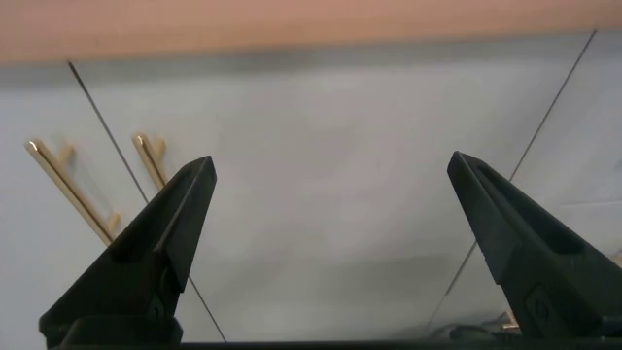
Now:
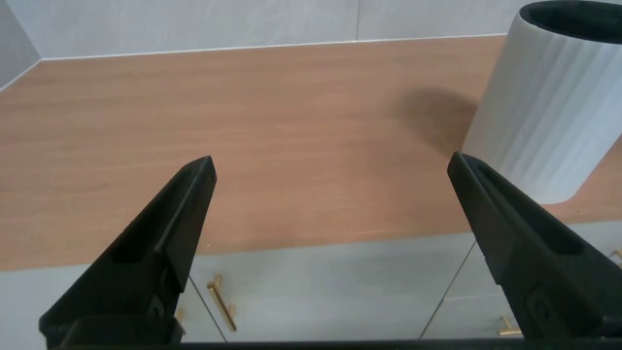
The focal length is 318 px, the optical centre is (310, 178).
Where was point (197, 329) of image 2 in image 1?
hidden
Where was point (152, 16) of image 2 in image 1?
out of view
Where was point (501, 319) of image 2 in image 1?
hidden
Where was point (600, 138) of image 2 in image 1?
out of view
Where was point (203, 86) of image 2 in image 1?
out of view
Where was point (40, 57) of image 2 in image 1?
out of view
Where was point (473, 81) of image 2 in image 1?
out of view
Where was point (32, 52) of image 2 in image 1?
out of view
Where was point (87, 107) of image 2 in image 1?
out of view
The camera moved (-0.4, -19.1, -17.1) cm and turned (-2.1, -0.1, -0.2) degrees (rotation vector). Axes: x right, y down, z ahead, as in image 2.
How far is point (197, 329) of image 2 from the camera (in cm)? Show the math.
Match in image 1: hidden, so can't triangulate
Estimated depth ≈ 53.7 cm
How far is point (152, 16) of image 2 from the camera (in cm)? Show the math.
Match in image 1: out of view, so can't triangulate
Estimated depth ≈ 71.4 cm
